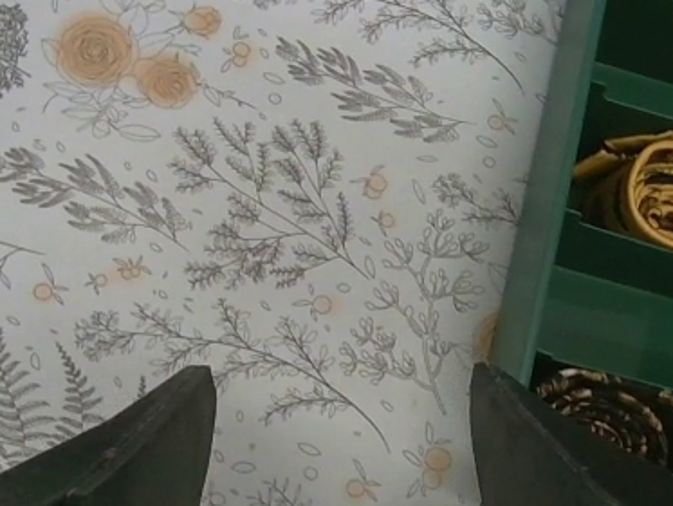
The surface at (592, 497) is at a depth of 78mm.
In this image, the depth of the surface at (450, 474) is roughly 338mm.
As the crow flies, the surface at (592, 497) to the surface at (193, 73) is 336mm.
A string stretched from the surface at (549, 261) to the surface at (110, 185) would measure 215mm.
The surface at (193, 73) has a depth from the camera of 374mm.
The surface at (332, 174) has a depth from the camera of 368mm.
The Euclidean distance from the surface at (332, 174) to the surface at (170, 158) measures 83mm.
